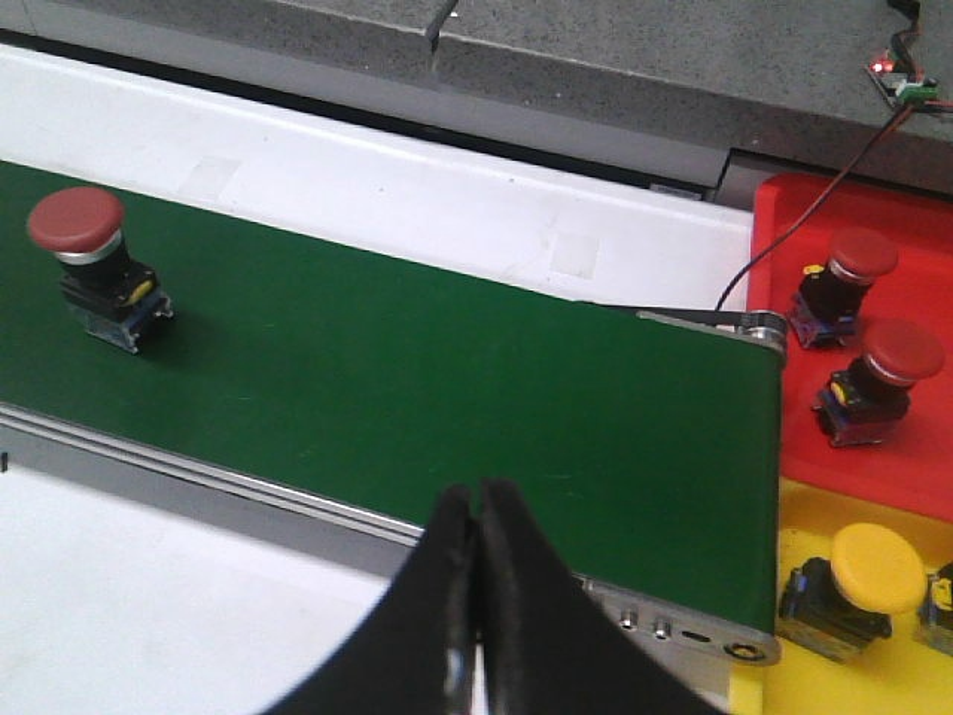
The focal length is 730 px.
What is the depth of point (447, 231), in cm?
52.6
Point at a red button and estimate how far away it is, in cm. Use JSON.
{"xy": [78, 219], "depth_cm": 31.6}
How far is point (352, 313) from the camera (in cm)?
38.2
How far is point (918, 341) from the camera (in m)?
0.375
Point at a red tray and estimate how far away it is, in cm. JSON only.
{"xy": [904, 472], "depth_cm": 41.3}
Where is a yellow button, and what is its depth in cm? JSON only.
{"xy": [879, 569], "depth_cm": 30.1}
